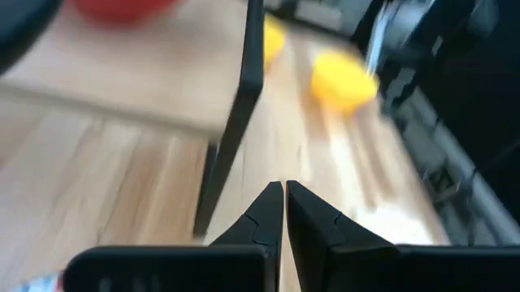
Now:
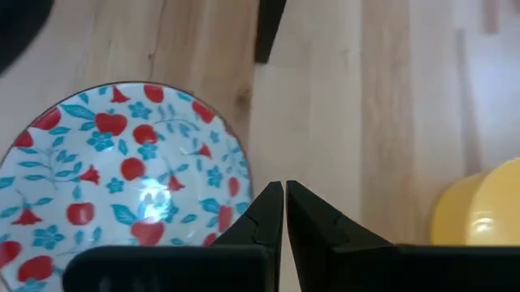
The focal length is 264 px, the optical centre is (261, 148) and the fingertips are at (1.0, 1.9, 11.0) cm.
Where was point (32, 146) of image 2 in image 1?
out of view
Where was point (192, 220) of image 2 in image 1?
out of view
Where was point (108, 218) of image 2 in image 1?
out of view
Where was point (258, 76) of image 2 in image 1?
[199, 241]
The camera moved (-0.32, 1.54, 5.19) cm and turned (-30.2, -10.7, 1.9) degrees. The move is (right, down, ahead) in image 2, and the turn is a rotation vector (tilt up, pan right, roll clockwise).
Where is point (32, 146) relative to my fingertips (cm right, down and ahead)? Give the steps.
Match in image 1: out of view, so can't triangulate
Depth by eye ≈ 12.7 cm
Right of the camera ≈ -11.2 cm
Down from the camera ≈ -0.1 cm
From the fingertips = (right, down, depth) - fingertips = (-11.2, -0.1, 12.7) - (1.0, 1.9, 11.0) = (-12.2, -2.0, 1.7) cm
Would closing now pinch that exact spot? no
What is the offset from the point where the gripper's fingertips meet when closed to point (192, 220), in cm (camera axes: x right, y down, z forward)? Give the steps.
Match in image 1: out of view, so can't triangulate
Depth by eye ≈ 15.8 cm
Right of the camera = (x - centre x) × depth / focal length = (192 - 261) × 15.8 / 264 = -4.1 cm
Down from the camera = (y - centre y) × depth / focal length = (220 - 148) × 15.8 / 264 = 4.3 cm
From the fingertips = (right, down, depth) - fingertips = (-4.1, 4.3, 15.8) - (1.0, 1.9, 11.0) = (-5.1, 2.4, 4.8) cm
Would closing now pinch that exact spot? no
